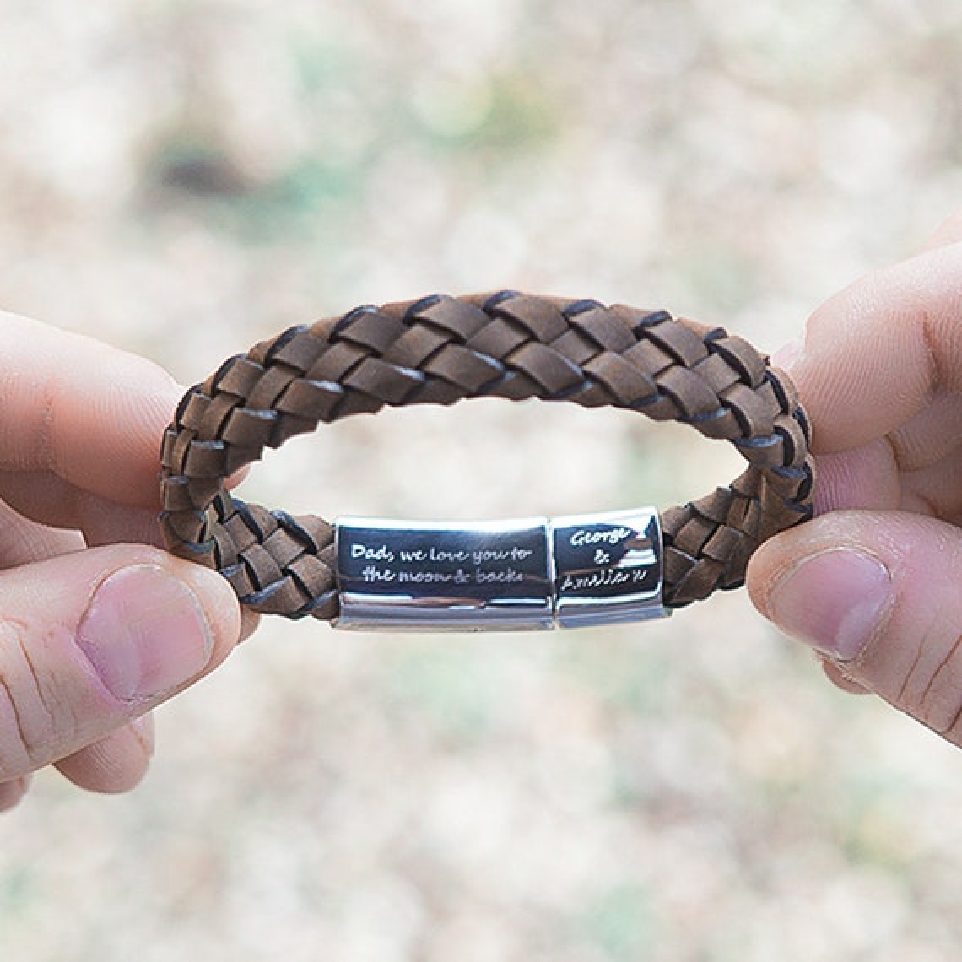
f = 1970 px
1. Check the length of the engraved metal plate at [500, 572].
38 millimeters
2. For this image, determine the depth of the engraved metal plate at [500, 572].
231 millimeters
